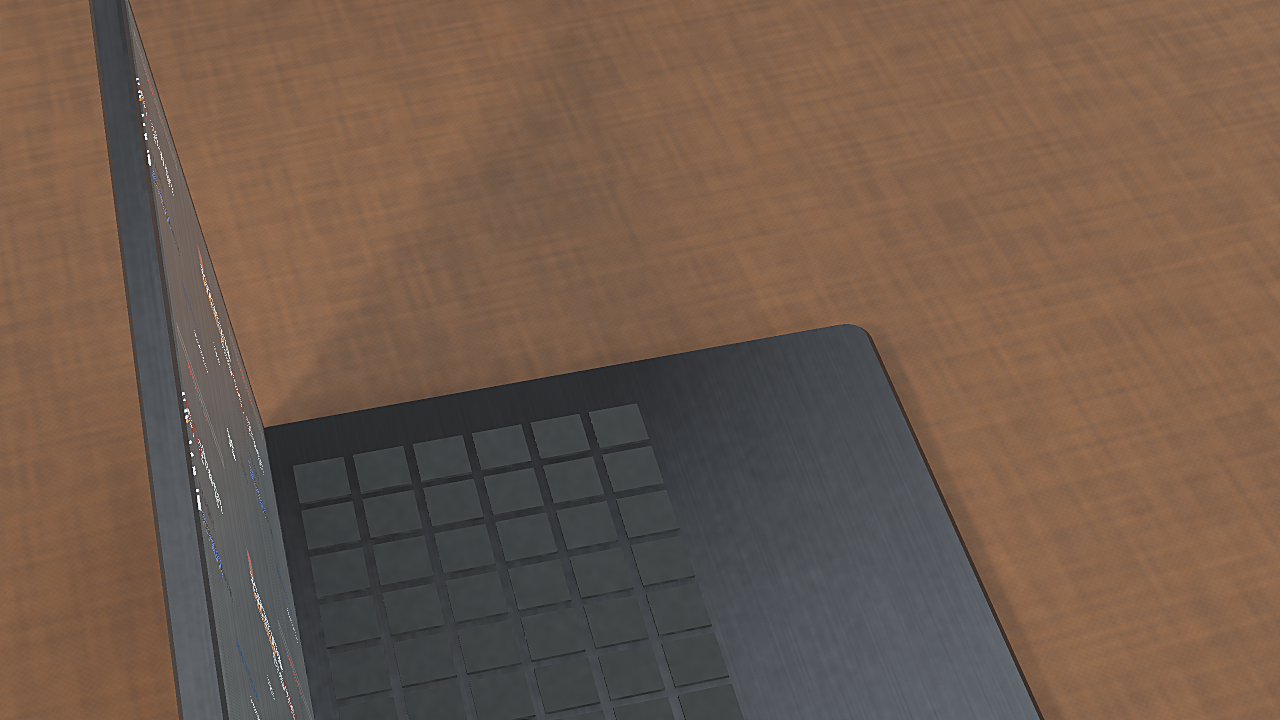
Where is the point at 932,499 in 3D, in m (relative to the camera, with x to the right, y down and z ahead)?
(0.090, 0.043, 0.698)

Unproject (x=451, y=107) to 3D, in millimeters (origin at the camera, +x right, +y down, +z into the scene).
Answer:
(-71, -95, 851)

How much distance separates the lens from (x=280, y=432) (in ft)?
2.36

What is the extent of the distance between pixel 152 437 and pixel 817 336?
32.4cm

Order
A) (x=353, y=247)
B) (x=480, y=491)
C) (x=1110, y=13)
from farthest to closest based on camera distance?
(x=1110, y=13)
(x=353, y=247)
(x=480, y=491)

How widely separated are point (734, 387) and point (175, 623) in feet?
1.07

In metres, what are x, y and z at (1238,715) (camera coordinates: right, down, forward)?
(0.174, 0.103, 0.655)

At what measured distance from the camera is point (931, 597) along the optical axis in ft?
2.20

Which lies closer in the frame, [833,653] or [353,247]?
[833,653]

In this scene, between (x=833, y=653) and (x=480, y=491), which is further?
(x=480, y=491)

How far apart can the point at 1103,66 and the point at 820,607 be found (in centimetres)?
29.9

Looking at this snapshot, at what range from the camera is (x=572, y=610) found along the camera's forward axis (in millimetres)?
666

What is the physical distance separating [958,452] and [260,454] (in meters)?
0.22

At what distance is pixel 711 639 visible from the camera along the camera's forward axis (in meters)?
0.66

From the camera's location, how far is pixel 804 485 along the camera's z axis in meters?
0.70

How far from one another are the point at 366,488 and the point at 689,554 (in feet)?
0.34

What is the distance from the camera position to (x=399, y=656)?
2.149 ft

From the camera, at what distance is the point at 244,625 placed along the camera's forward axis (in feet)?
1.63

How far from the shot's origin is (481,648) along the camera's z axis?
65.7 cm

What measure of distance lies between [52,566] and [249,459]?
10.9cm

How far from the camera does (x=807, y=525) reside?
0.69 m

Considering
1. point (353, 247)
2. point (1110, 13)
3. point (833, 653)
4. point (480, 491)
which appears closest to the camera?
point (833, 653)

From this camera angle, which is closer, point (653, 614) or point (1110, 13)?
point (653, 614)
